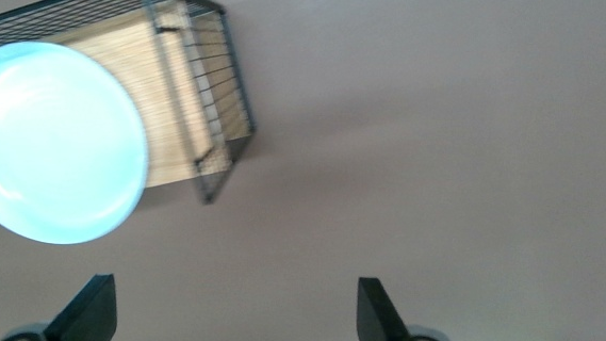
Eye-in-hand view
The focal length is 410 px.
Is the gripper going to be short of the plate at (46, 139) even after moving 430 mm in the direction it points? Yes or no?
no

Up or down relative to the camera picture to get the arm pointing at the plate at (46, 139)?
up

am i left of the plate at (46, 139)
Yes or no?
no

